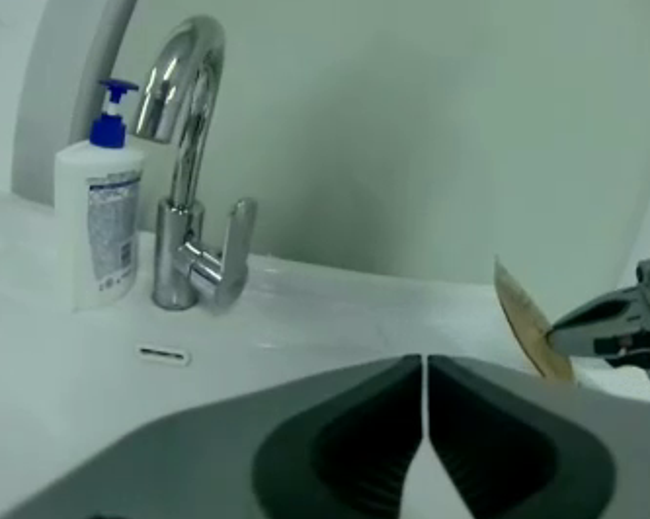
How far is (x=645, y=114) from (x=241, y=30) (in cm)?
113.5

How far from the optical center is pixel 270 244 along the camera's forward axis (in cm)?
52.3

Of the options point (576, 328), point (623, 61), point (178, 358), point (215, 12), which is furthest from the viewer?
point (623, 61)

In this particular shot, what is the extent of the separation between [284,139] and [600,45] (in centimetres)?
81.3

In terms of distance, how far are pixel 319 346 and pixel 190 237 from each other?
0.176m

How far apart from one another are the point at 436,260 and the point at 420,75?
0.369 meters

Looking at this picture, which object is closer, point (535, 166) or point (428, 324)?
point (428, 324)

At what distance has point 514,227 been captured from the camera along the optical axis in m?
0.580

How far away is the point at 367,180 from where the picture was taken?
49.8 centimetres

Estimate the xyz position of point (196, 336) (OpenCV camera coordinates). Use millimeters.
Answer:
(-130, 77, 305)

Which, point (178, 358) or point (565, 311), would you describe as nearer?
point (178, 358)

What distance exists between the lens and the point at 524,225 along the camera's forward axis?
22.88 inches

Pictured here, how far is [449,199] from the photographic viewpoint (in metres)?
0.531

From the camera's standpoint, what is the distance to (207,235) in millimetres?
505

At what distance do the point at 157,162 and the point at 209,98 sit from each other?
0.897 feet

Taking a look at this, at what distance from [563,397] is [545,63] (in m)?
0.705

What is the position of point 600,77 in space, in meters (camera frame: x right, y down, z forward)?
(0.672, -0.465, 0.434)

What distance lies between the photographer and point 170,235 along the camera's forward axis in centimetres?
28.5

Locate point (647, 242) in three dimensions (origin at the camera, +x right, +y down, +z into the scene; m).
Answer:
(1.155, -0.012, 0.660)

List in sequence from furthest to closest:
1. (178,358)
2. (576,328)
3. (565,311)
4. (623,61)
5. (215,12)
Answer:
(565,311), (623,61), (215,12), (178,358), (576,328)

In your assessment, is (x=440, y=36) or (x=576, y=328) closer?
(x=576, y=328)

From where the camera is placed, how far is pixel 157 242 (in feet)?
0.960

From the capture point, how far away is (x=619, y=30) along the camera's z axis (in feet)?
1.222
